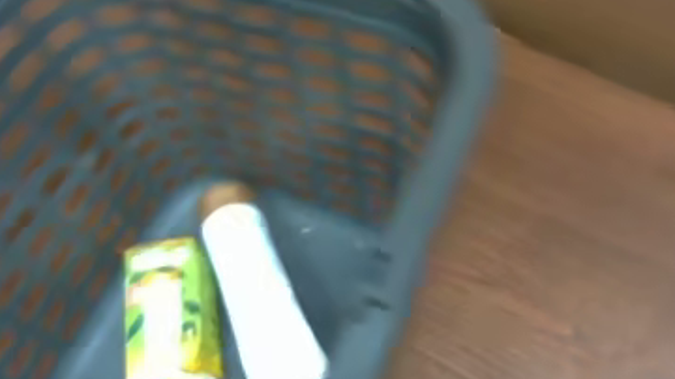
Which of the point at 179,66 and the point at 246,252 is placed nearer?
the point at 179,66

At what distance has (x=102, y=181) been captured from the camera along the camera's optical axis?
1.543 ft

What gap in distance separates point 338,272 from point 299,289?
34 millimetres

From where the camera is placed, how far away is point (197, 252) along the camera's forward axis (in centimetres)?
48.9

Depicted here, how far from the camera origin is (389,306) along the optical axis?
0.714ft

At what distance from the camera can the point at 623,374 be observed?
44.9 centimetres

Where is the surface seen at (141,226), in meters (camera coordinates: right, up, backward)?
(-0.158, -0.031, -0.520)

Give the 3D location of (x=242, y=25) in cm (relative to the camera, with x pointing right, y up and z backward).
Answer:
(-5.5, 9.7, -37.2)

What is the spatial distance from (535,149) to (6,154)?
425mm

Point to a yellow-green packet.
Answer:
(167, 318)

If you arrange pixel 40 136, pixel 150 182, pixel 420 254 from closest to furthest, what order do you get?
pixel 420 254 < pixel 40 136 < pixel 150 182

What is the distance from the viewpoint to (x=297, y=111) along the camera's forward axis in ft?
1.380

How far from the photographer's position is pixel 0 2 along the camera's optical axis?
36.5 centimetres

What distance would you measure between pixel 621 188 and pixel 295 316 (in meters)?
0.314

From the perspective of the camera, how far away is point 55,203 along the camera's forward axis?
438 mm

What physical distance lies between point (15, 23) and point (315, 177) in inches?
8.48

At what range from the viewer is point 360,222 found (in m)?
0.505

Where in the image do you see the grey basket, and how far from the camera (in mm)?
[430,74], 318 mm
